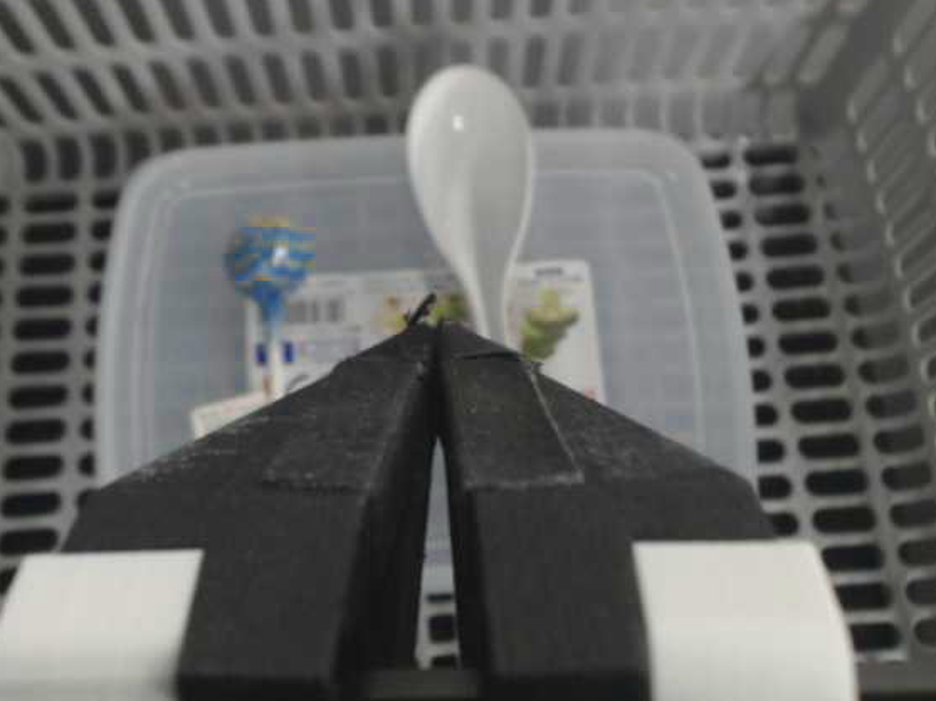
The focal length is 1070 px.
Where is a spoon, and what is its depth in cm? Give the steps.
Location: (468, 126)
Opposite edges: (470, 66), (470, 313)
Size in pixels = 313 - 66 = 247 px
True size: about 8.3 cm
Distance from the camera = focal length * true size / size in pixels = 1070 * 8.3 / 247 = 36.0 cm
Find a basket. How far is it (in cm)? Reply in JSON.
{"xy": [822, 46], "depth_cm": 44.9}
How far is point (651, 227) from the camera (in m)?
0.37
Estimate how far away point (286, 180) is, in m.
0.37
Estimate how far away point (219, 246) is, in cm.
36.3
